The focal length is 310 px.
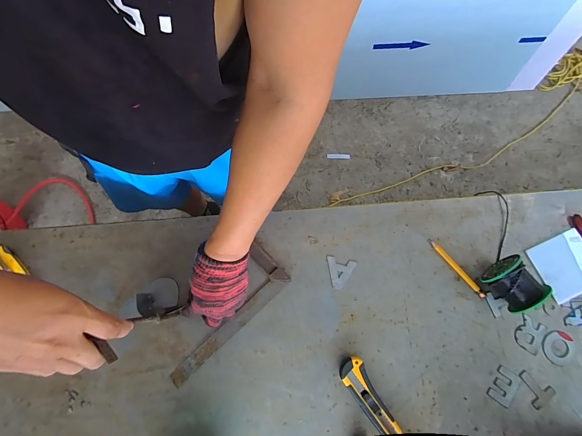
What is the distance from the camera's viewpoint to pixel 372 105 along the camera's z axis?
146.4 centimetres

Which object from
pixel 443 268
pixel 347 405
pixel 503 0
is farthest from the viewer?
pixel 503 0

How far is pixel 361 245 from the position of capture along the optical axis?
555 mm

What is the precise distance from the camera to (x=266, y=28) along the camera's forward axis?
0.227m

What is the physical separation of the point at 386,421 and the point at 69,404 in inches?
19.65

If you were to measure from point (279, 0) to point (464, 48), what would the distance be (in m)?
1.432

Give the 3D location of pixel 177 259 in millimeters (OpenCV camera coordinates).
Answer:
(-198, 71, 538)

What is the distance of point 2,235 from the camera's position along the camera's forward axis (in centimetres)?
55.3

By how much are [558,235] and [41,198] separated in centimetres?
175.7

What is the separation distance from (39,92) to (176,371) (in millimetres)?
431

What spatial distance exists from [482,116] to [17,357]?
1.756 metres

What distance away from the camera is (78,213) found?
133.9 centimetres

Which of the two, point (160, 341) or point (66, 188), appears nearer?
point (160, 341)

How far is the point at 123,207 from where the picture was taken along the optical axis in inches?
29.74

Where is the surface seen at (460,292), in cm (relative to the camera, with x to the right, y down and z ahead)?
(29.7, 13.1, 54.4)

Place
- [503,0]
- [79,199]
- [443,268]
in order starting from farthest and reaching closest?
[79,199]
[503,0]
[443,268]

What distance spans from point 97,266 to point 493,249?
699 millimetres

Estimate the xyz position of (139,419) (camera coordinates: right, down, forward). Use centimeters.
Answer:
(-23.9, 31.8, 48.8)

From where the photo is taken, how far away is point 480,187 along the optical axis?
137.2 centimetres

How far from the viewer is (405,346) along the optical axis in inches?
20.46

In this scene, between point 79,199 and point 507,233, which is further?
point 79,199

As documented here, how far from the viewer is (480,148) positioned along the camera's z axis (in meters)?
1.414

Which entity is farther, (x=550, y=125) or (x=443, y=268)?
(x=550, y=125)
